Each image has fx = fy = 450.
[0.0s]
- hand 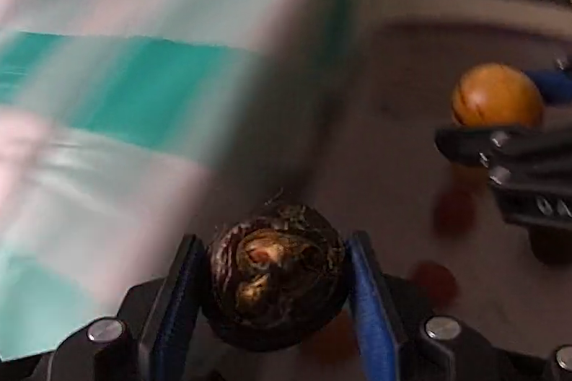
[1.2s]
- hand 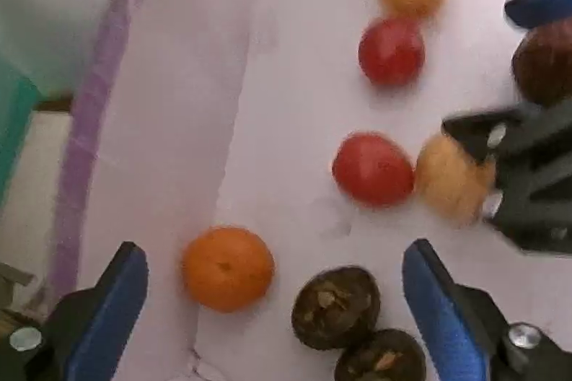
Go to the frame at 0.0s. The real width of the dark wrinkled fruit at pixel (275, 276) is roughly 41 millimeters.
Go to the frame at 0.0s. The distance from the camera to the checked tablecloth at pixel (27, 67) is 216 millimeters.
